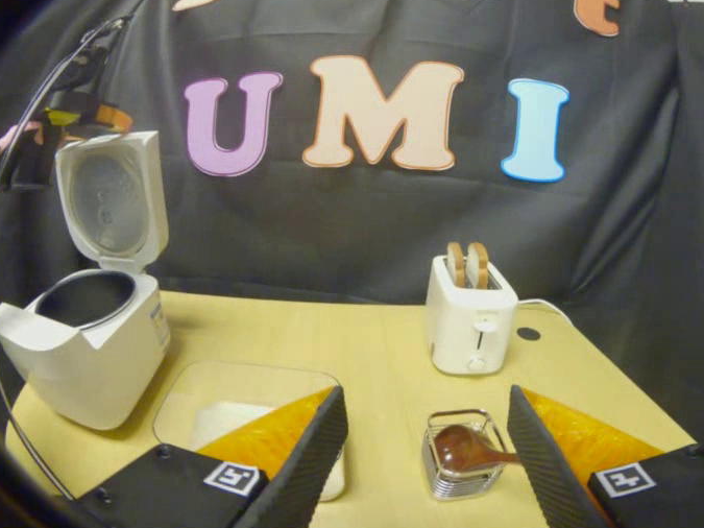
**Question:** What depth would a depth sensor at the camera report for the tray @ 229,399 in m?
**Answer:** approximately 0.440 metres

**Question:** The holder @ 458,482 vs the point at 438,204: is the first one nearer the camera?
**Answer:** yes

**Question:** Range to the point at 397,483 in m?
**Answer:** approximately 0.307 metres

**Question:** Which of the point at 561,423 or the point at 567,489 is the shorter distance from the camera?
**Answer:** the point at 567,489

**Question:** what is distance of the point at 658,255 to the camera
Answer in m.
**Answer:** approximately 0.676 metres

**Question:** How far from the camera would you say the point at 199,228 is in m?
**Answer:** approximately 0.829 metres

**Question:** Find the distance between the holder @ 458,482 and the tray @ 229,399. Answer in m.
**Answer:** approximately 0.342 metres

**Question:** the camera and the point at 192,256 more than 1.2 metres apart?
**Answer:** no

